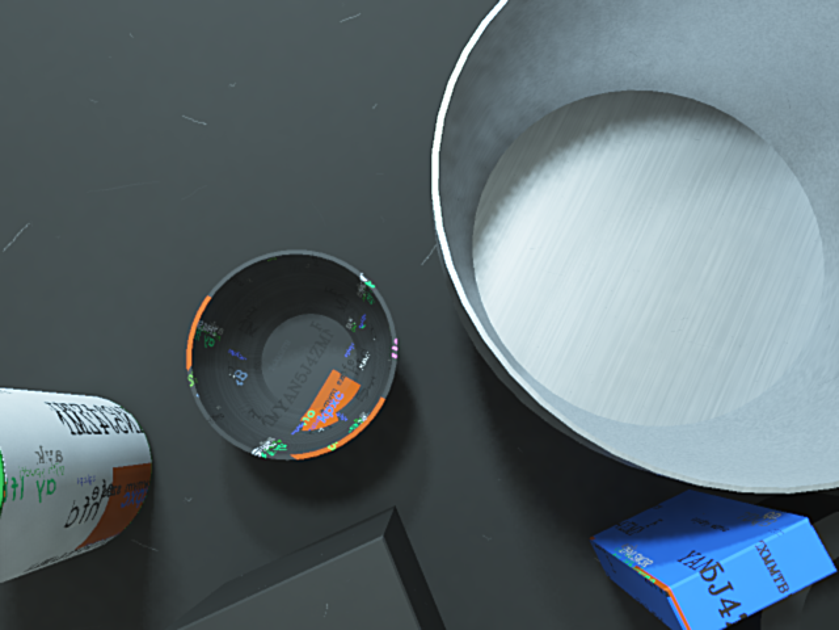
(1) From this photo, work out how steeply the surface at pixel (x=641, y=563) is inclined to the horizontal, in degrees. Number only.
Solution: 90
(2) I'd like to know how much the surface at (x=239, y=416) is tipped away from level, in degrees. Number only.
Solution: 63
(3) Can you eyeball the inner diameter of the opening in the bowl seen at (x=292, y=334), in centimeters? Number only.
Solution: 8.8
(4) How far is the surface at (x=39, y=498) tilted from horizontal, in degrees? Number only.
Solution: 90
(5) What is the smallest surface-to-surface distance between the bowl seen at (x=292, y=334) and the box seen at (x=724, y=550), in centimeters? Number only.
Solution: 11.5
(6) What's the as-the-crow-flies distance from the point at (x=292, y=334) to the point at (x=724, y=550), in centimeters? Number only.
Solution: 20.6
